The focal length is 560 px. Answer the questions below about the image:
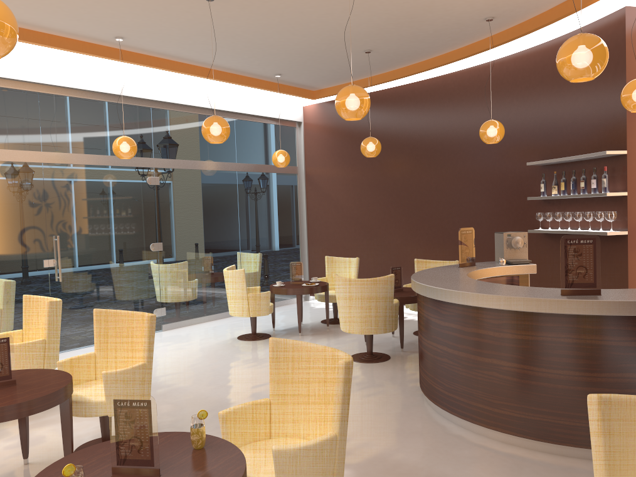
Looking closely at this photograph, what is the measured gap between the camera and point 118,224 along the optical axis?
26.1ft

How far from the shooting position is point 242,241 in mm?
9738

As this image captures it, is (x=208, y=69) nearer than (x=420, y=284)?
No

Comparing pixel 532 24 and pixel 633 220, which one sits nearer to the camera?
pixel 633 220

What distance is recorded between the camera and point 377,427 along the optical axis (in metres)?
4.43

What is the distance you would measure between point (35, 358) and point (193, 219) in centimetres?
422

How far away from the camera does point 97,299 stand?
773 cm

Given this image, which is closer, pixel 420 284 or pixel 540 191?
pixel 420 284

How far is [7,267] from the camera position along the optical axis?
6.85 metres

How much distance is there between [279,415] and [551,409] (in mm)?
1932

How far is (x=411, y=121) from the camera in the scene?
9.15 m

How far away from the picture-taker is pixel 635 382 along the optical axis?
11.8ft

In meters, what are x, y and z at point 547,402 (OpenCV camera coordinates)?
(1.57, 1.13, 3.81)

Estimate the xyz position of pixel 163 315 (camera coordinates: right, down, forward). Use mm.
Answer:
(-2370, 1183, 8528)

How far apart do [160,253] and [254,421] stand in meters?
5.80

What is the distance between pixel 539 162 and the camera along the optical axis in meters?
6.96

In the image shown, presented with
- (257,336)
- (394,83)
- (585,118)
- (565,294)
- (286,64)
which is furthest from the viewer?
(394,83)

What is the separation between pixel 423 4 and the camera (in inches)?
243

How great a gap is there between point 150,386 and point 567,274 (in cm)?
313

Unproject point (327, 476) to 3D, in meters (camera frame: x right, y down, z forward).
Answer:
(0.04, 1.12, 2.62)

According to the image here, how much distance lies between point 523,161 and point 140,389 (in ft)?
18.9

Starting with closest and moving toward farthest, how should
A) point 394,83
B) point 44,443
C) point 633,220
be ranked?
point 44,443 → point 633,220 → point 394,83

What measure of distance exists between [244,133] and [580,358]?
728 cm
